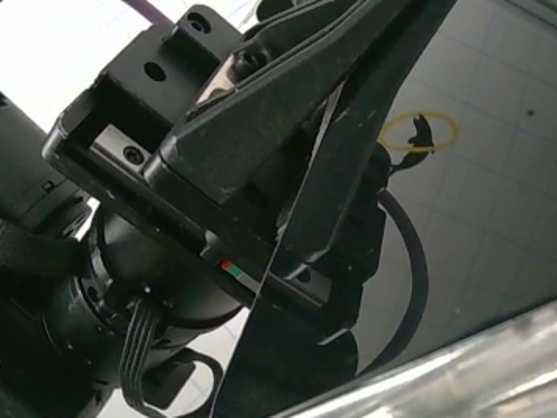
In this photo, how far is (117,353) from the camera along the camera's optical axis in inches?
8.17

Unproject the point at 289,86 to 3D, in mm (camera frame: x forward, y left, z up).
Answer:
(135, -2, 27)

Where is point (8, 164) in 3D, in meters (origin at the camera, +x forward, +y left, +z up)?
(0.209, 0.092, 0.015)

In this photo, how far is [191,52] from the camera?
0.18 meters

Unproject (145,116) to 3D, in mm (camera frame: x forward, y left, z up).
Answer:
(163, 35, 24)

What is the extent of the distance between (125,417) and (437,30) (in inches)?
26.19

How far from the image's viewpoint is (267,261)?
5.96 inches

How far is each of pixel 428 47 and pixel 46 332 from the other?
170 mm

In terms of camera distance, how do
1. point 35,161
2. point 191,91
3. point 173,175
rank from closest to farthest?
point 173,175
point 191,91
point 35,161

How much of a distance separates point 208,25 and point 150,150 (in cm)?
4.4

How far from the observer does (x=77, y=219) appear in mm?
222

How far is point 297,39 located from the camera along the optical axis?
0.17 meters

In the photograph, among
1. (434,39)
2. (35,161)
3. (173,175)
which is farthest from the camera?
(35,161)

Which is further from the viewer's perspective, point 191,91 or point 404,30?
point 191,91

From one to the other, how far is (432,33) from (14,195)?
14.7 cm

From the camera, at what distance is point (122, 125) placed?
0.17 m

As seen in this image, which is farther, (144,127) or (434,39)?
(144,127)

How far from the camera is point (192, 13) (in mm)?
182

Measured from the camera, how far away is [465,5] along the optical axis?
0.393 ft

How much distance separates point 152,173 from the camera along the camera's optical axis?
0.486 feet

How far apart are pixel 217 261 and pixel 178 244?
0.038ft

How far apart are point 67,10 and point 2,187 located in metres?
0.56

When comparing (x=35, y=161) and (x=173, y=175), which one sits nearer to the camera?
(x=173, y=175)
